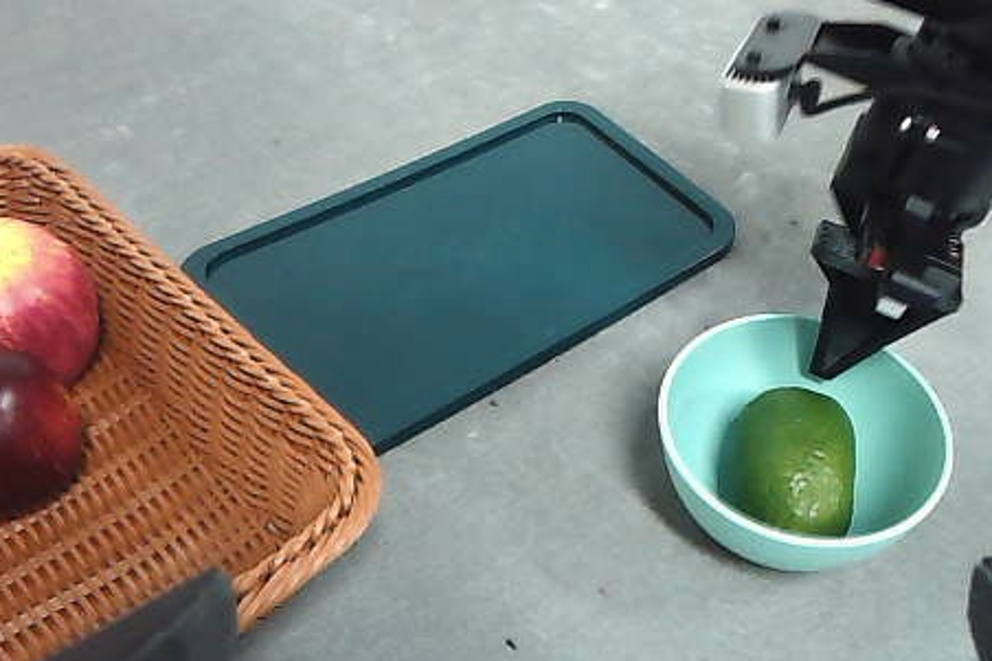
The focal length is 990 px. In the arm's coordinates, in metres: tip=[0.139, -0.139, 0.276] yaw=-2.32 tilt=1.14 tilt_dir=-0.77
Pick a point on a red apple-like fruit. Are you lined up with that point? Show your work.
Red apple-like fruit: at (5, 295)
Where the gripper would land, going straight down: below the image
Gap right in the image: about -0.239 m
Gap up in the image: about 0.239 m
Image right, in the arm's axes = (cos(yaw), sin(yaw)) = (cos(-2.32), sin(-2.32)) = (-0.681, -0.732)
Image up, in the arm's axes = (-sin(yaw), cos(yaw)) = (0.732, -0.681)
Move = gap right * image right + gap up * image up = -0.239 * (-0.681, -0.732) + 0.239 * (0.732, -0.681) = (0.338, 0.012) m
Target = tip + move = (0.139, -0.139) + (0.338, 0.012) = (0.477, -0.127) m
Distance to move = sqrt(0.338^2 + 0.012^2) = 0.338 m
Lined up (within 0.02 m)? 0.338 >= 0.02, so no
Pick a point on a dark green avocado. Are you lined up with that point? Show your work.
Dark green avocado: at (793, 457)
Where the gripper would land, going straight down: below the image
Gap right in the image: about 0.083 m
Gap up in the image: about 0.192 m
Image right, in the arm's axes = (cos(yaw), sin(yaw)) = (cos(-2.32), sin(-2.32)) = (-0.681, -0.732)
Image up, in the arm's axes = (-sin(yaw), cos(yaw)) = (0.732, -0.681)
Move = gap right * image right + gap up * image up = 0.083 * (-0.681, -0.732) + 0.192 * (0.732, -0.681) = (0.084, -0.192) m
Target = tip + move = (0.139, -0.139) + (0.084, -0.192) = (0.223, -0.331) m
Distance to move = sqrt(0.084^2 + (-0.192)^2) = 0.210 m
Lined up (within 0.02 m)? 0.210 >= 0.02, so no
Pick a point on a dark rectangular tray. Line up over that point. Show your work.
Dark rectangular tray: at (464, 255)
Where the gripper would land, going straight down: below the image
Gap right in the image: about -0.069 m
Gap up in the image: about 0.352 m
Image right, in the arm's axes = (cos(yaw), sin(yaw)) = (cos(-2.32), sin(-2.32)) = (-0.681, -0.732)
Image up, in the arm's axes = (-sin(yaw), cos(yaw)) = (0.732, -0.681)
Move = gap right * image right + gap up * image up = -0.069 * (-0.681, -0.732) + 0.352 * (0.732, -0.681) = (0.305, -0.189) m
Target = tip + move = (0.139, -0.139) + (0.305, -0.189) = (0.444, -0.328) m
Distance to move = sqrt(0.305^2 + (-0.189)^2) = 0.359 m
Already lined up (within 0.02 m)? 0.359 >= 0.02, so no
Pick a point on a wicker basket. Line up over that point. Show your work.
Wicker basket: at (220, 462)
Where the gripper would land, going straight down: below the image
Gap right in the image: about -0.158 m
Gap up in the image: about 0.203 m
Image right, in the arm's axes = (cos(yaw), sin(yaw)) = (cos(-2.32), sin(-2.32)) = (-0.681, -0.732)
Image up, in the arm's axes = (-sin(yaw), cos(yaw)) = (0.732, -0.681)
Move = gap right * image right + gap up * image up = -0.158 * (-0.681, -0.732) + 0.203 * (0.732, -0.681) = (0.256, -0.023) m
Target = tip + move = (0.139, -0.139) + (0.256, -0.023) = (0.395, -0.162) m
Distance to move = sqrt(0.256^2 + (-0.023)^2) = 0.257 m
Already lined up (within 0.02 m)? 0.257 >= 0.02, so no
